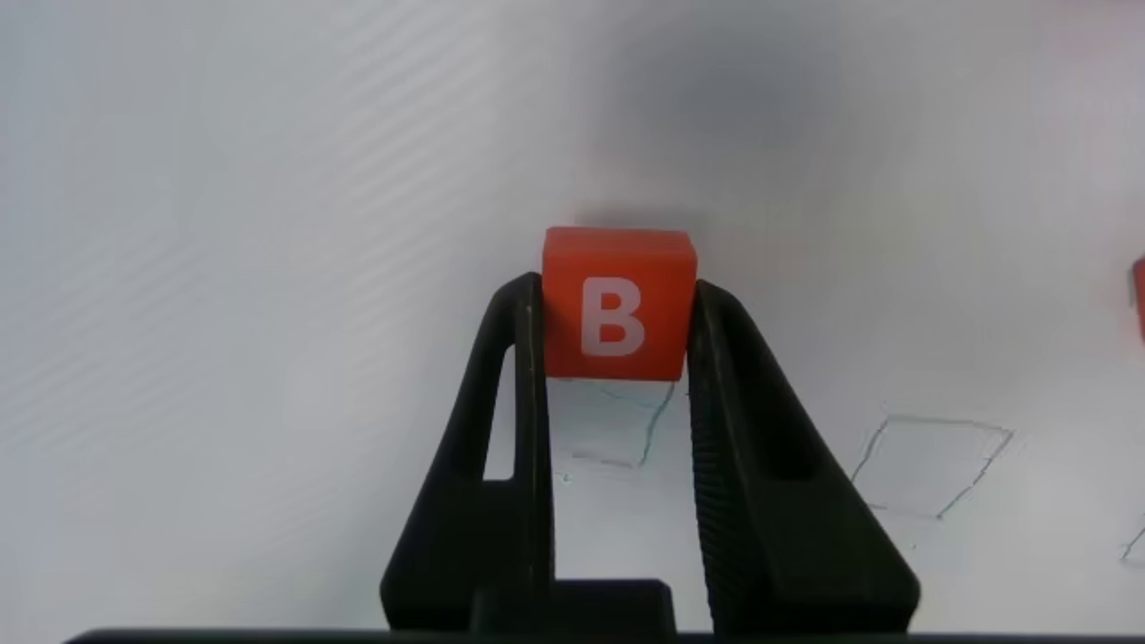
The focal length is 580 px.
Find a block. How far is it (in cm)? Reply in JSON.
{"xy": [618, 271], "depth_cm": 11.1}
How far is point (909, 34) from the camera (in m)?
0.131
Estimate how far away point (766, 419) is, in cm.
9.1
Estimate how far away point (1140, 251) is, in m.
0.155
